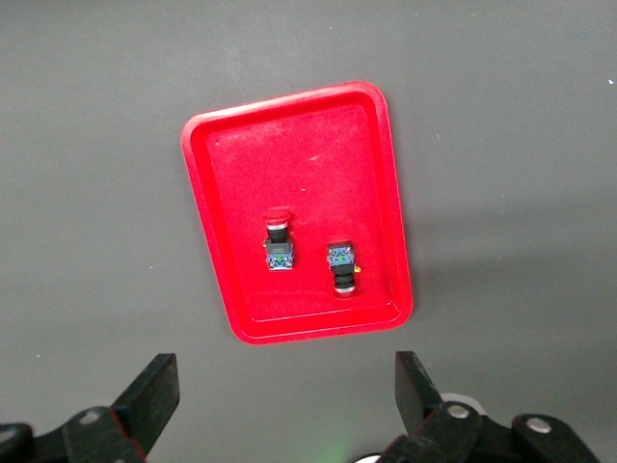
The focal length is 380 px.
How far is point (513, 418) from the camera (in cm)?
57.1
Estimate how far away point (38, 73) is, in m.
0.496
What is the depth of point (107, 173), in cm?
52.4
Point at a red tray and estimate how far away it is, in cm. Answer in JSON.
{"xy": [309, 154], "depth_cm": 49.4}
